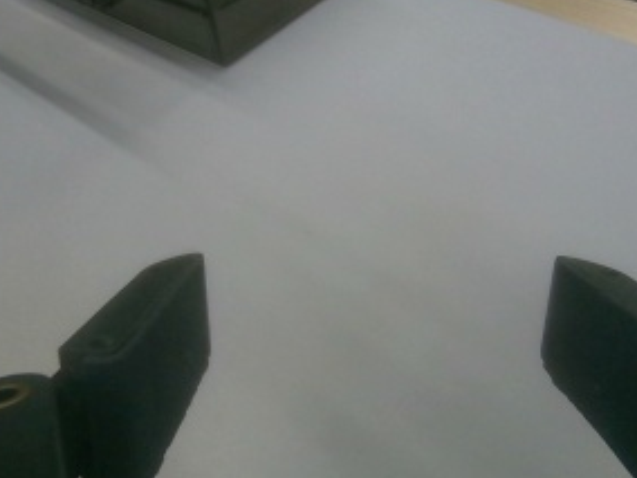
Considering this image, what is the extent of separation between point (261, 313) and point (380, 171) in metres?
0.097

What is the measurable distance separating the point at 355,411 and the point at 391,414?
1.3 cm

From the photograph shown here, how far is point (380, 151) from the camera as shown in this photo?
10.18 inches

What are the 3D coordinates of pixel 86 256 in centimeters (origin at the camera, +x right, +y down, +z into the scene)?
(-10.8, 0.8, 22.9)

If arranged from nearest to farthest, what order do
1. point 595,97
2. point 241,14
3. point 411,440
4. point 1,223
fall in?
point 411,440
point 1,223
point 595,97
point 241,14

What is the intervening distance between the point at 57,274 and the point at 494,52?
27.8 centimetres

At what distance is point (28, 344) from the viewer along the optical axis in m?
0.204

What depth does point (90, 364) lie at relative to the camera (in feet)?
0.212

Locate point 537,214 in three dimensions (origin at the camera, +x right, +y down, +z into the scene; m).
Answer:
(0.104, -0.012, 0.227)

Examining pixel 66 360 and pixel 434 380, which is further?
pixel 434 380

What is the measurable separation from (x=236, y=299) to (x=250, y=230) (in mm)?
37

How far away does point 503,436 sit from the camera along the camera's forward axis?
0.558ft

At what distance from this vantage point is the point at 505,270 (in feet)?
0.689

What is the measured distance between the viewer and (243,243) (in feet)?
0.750

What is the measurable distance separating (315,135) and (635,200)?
0.164 metres

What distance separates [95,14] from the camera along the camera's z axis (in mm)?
362

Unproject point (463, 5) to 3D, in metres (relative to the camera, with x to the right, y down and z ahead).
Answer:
(0.102, -0.164, 0.341)

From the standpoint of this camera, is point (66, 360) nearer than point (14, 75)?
Yes

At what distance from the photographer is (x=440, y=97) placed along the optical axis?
0.282 m

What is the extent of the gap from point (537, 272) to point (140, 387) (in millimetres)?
183

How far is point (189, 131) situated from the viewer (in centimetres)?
27.8

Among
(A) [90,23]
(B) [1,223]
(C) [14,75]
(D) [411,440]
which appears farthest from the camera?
(A) [90,23]

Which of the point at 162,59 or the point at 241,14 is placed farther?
the point at 162,59
